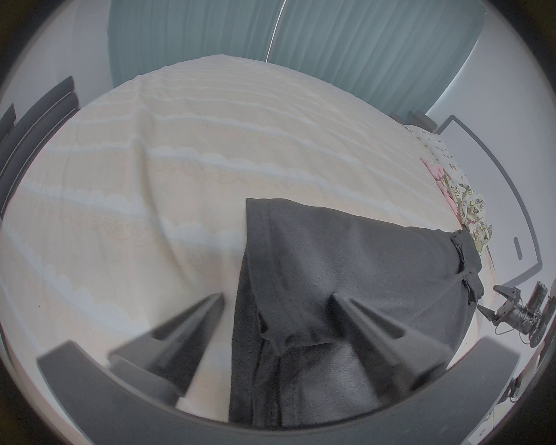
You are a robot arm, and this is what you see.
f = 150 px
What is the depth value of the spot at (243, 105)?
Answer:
Its depth is about 20.7 centimeters.
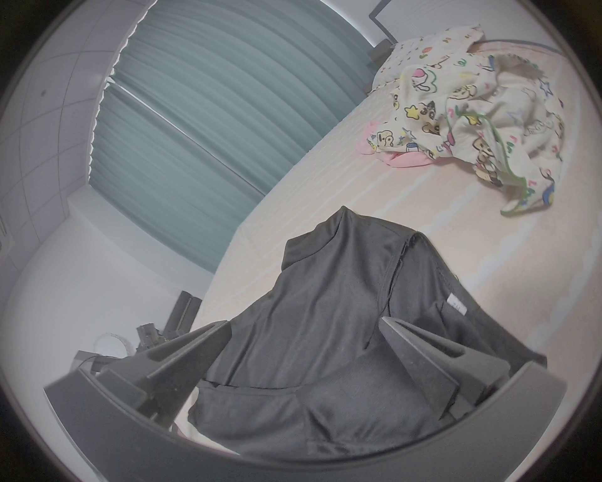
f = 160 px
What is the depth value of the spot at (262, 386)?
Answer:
Its depth is about 18.4 centimeters.
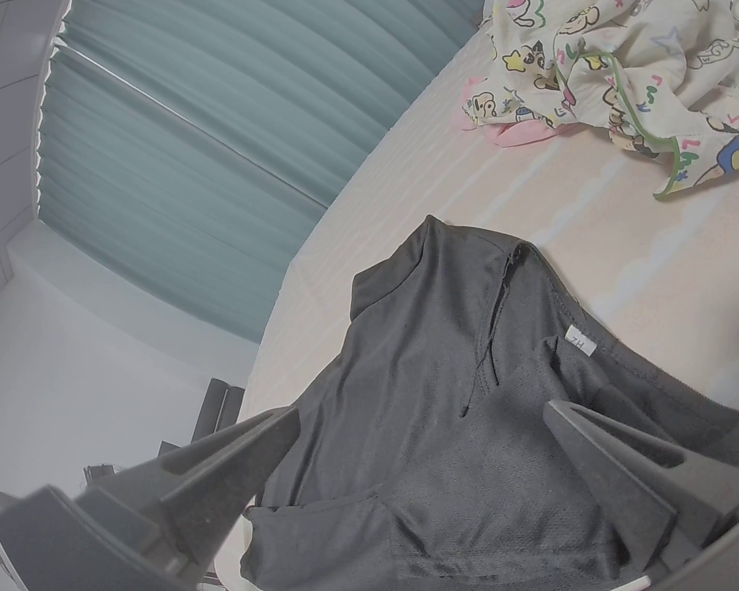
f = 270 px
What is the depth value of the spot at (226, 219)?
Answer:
Its depth is about 178.3 centimeters.
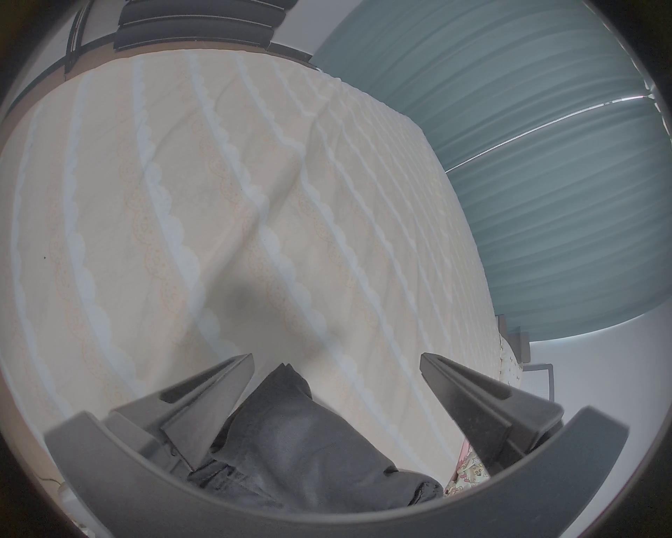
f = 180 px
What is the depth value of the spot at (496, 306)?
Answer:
Its depth is about 130.9 centimeters.
